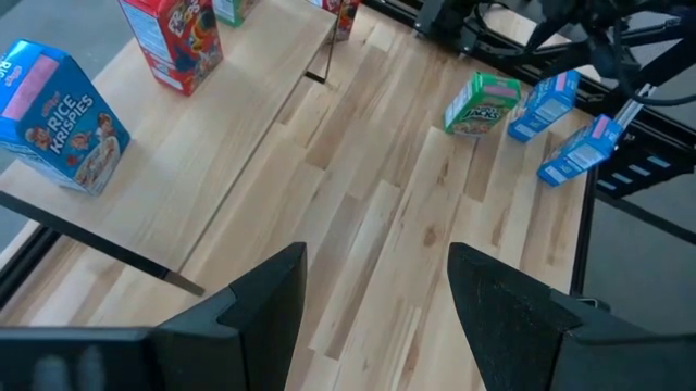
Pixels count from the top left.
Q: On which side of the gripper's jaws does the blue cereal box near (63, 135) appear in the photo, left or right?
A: Left.
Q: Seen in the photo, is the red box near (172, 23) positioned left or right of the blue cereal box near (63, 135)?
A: Right.
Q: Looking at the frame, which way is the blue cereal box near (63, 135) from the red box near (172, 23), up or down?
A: Down.
